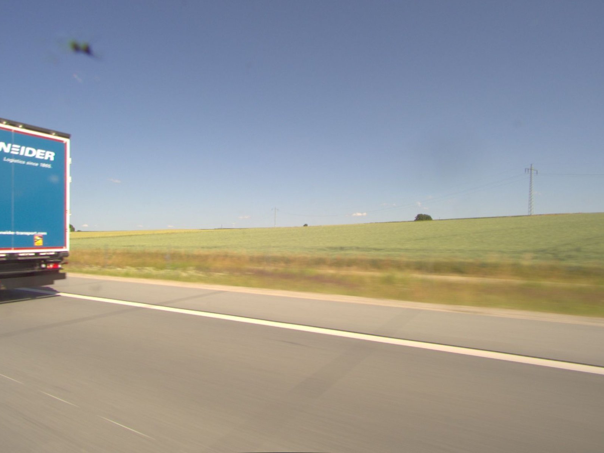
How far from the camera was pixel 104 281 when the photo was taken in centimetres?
1226

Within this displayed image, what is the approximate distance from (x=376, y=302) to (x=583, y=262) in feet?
63.8

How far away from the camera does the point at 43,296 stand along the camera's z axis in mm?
9031

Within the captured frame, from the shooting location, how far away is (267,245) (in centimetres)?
4001

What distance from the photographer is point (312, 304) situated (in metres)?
8.22

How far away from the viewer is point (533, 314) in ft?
24.3

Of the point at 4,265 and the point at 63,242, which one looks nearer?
the point at 63,242

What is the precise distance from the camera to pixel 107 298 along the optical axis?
875 centimetres

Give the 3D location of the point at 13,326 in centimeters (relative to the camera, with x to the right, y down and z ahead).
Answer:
(-486, 162, 595)

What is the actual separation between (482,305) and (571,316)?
1902 mm

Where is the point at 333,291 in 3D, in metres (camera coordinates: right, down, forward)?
(0.90, 1.85, 10.92)

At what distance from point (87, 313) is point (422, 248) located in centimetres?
2996

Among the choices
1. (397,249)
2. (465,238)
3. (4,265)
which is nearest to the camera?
(4,265)

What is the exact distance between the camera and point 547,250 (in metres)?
30.0

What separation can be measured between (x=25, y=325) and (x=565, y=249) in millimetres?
33281

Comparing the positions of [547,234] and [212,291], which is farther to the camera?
[547,234]

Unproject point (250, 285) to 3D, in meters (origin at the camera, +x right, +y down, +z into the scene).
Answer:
(-1.69, 1.84, 11.86)

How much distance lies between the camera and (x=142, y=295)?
30.2 feet

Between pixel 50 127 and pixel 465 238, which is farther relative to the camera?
pixel 465 238

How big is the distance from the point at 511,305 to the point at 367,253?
19902 millimetres

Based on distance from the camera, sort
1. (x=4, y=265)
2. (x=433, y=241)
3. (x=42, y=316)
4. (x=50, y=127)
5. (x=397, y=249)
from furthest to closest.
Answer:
(x=433, y=241)
(x=397, y=249)
(x=4, y=265)
(x=50, y=127)
(x=42, y=316)

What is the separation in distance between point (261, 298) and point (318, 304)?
152 centimetres

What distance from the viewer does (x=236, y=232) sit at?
258ft
